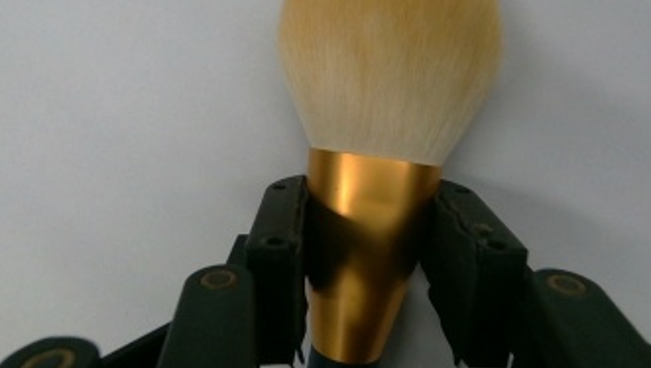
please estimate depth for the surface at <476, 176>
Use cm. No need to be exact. 11 centimetres
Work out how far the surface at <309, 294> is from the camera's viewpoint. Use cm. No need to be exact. 8 centimetres
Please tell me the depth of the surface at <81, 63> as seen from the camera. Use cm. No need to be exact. 11 centimetres
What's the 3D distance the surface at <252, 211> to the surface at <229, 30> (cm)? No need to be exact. 5 centimetres
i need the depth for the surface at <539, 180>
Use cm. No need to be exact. 10 centimetres
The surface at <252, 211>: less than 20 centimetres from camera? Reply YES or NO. YES
